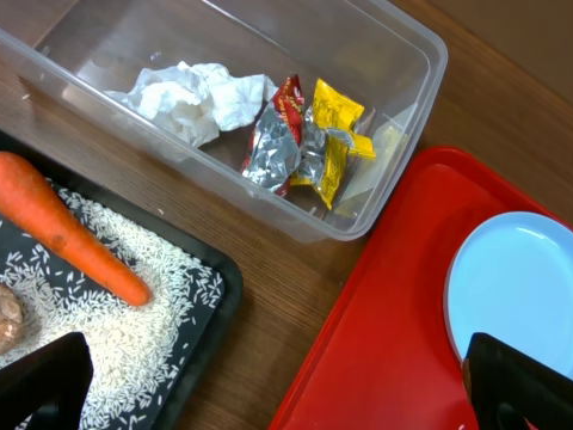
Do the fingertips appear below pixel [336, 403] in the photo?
No.
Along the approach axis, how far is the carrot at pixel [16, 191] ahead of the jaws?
0.173 metres.
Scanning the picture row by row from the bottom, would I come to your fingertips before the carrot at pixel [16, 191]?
Yes.
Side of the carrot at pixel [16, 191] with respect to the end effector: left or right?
Left.
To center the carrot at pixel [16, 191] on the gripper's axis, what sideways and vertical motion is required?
0.182 metres left, then 0.029 metres down.
